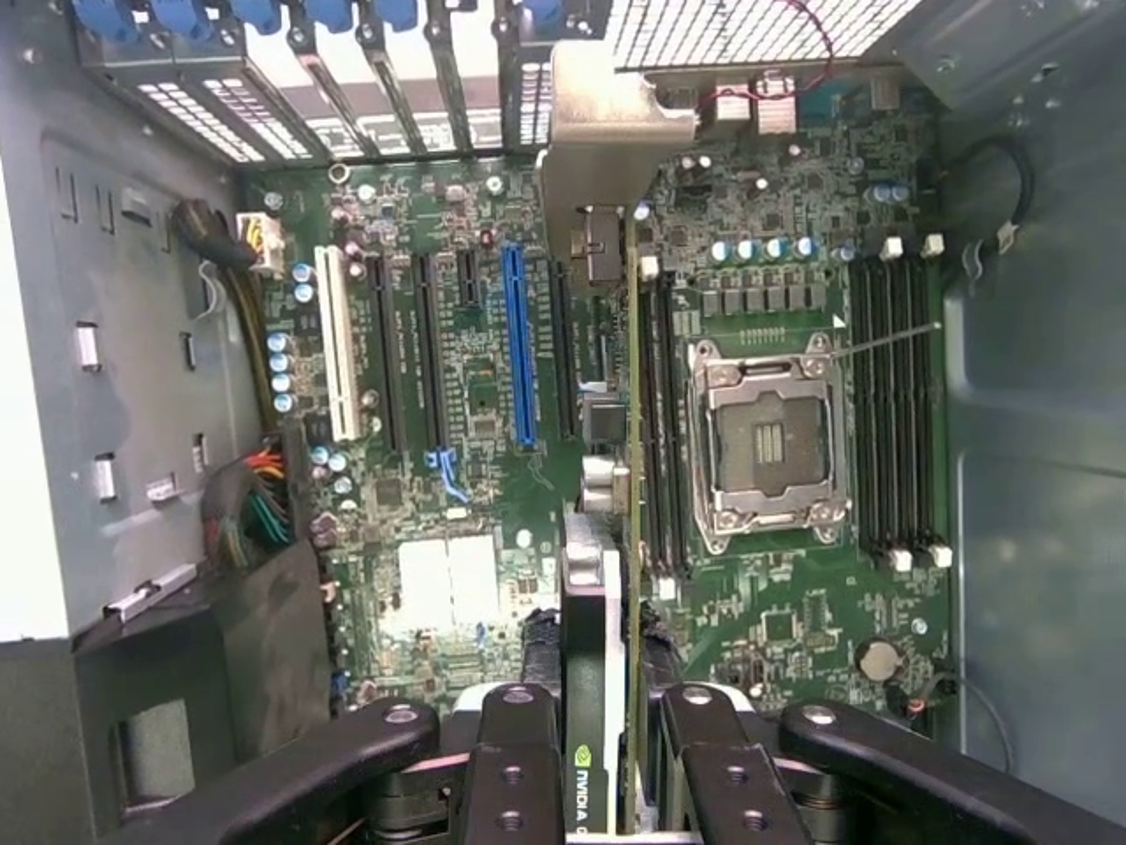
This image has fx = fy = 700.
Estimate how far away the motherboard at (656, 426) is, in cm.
33.3
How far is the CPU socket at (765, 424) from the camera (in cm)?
33.6
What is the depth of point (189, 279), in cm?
26.3
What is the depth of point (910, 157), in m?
0.328
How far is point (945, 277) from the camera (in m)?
0.330
